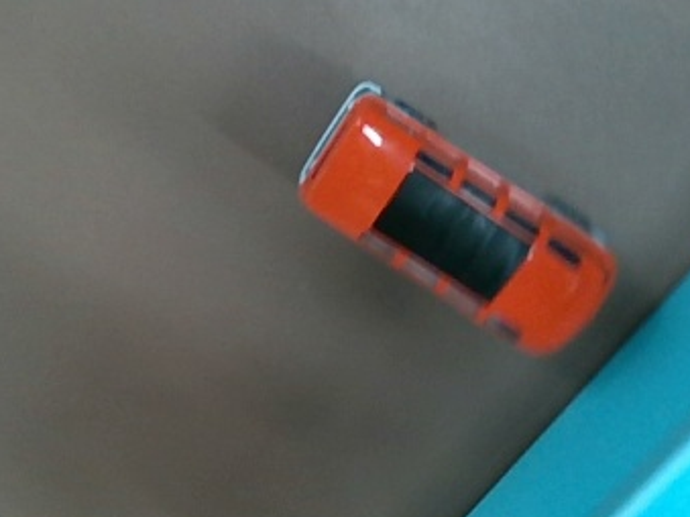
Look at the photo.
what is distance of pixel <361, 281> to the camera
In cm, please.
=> Estimated at 34.1 centimeters.
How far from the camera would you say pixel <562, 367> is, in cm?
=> Approximately 34.4 centimeters.
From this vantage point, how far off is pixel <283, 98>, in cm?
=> It's roughly 32.3 centimeters from the lens.
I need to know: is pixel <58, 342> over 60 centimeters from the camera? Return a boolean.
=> False
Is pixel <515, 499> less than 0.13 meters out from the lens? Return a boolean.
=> False
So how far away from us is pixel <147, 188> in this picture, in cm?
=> That's 33.7 centimeters.
